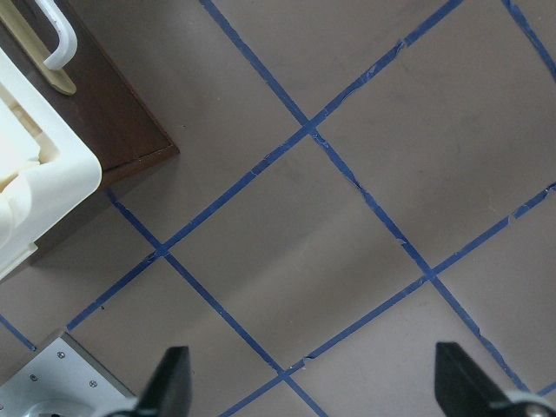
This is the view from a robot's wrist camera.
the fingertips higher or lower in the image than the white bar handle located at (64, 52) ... lower
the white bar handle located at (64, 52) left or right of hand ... left
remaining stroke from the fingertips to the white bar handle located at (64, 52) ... 15 cm
